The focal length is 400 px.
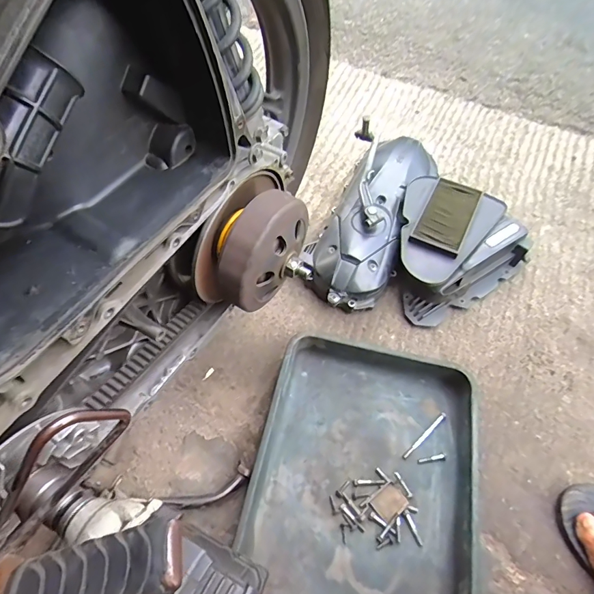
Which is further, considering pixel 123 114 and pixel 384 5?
pixel 384 5

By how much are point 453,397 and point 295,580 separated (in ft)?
1.020

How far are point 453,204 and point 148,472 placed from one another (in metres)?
0.612

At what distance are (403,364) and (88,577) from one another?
49.3 cm

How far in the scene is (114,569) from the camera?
0.518 ft

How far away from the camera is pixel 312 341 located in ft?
1.966

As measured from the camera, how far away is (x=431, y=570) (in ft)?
1.587

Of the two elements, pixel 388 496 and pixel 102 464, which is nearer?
pixel 102 464

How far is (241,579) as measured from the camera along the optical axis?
23.0 centimetres

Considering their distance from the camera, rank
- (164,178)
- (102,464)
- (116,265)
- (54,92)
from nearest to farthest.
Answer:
(54,92)
(116,265)
(164,178)
(102,464)

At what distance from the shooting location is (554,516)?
518mm

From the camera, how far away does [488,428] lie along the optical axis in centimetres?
57.8

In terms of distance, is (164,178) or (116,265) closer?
(116,265)

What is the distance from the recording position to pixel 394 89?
1010mm

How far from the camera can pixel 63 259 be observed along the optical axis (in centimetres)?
25.6

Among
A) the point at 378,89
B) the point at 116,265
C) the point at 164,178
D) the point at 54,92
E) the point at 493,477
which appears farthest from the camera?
the point at 378,89

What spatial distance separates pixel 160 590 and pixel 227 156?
0.884ft

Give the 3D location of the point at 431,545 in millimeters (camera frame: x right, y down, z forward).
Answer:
(164, 304, 494)

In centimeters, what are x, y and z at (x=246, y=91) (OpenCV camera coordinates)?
(-4.0, -16.5, 32.3)

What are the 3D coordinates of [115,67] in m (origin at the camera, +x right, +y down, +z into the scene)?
(-0.114, -0.144, 0.254)

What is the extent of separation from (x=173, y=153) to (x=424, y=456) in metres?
0.486

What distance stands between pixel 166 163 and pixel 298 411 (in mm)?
396

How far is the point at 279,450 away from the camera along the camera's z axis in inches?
21.77
